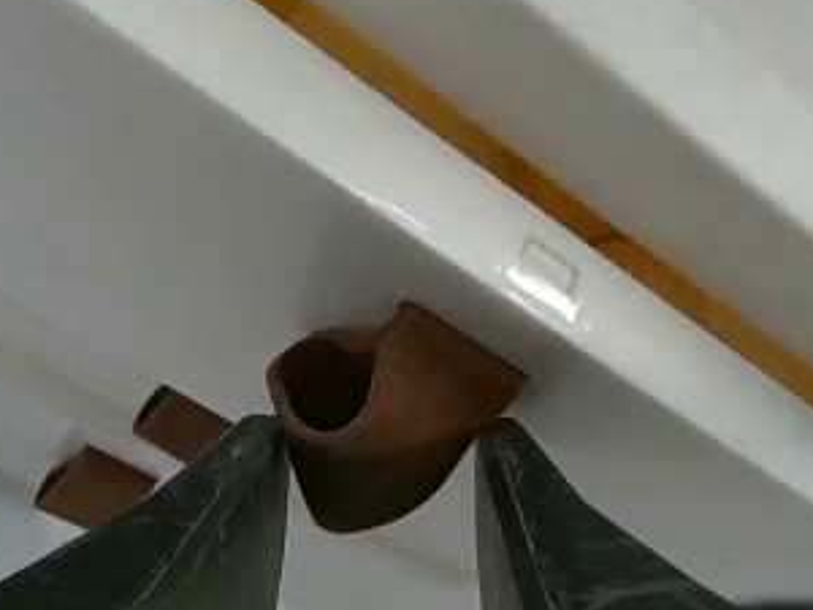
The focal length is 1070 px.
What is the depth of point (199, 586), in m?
0.096
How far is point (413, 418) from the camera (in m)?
0.133
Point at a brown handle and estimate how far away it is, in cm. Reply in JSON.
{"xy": [386, 405], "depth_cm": 13.1}
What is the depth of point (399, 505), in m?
0.142
